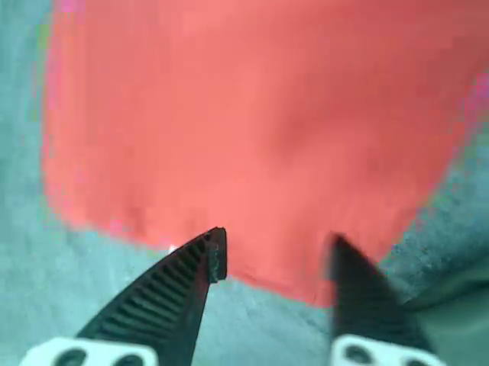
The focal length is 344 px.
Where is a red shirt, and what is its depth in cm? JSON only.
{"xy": [253, 114], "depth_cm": 16.7}
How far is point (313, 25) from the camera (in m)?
0.149
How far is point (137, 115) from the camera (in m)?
0.168
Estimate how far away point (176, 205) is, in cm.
19.1
